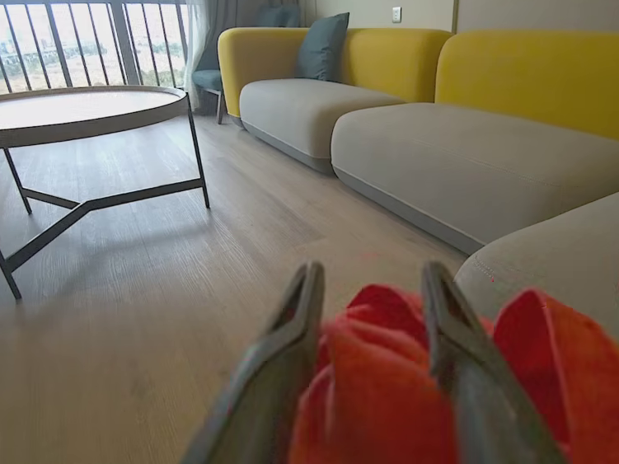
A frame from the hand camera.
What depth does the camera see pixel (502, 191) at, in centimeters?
97.0 centimeters
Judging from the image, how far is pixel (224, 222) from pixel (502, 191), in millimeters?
1008 millimeters
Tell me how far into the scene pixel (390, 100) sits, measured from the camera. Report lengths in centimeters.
185.3 centimeters
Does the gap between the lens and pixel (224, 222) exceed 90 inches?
nope
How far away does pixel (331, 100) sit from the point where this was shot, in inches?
73.0 inches
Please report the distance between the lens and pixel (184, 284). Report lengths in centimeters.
123.9 centimeters
